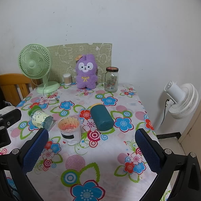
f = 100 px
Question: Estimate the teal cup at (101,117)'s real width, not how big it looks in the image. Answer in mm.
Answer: 63 mm.

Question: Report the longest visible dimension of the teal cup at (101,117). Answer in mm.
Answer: 108 mm.

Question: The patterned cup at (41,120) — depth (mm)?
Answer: 334 mm.

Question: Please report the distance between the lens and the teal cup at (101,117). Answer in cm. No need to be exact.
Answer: 36 cm.

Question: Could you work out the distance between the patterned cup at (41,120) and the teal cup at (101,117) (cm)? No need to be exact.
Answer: 22 cm.

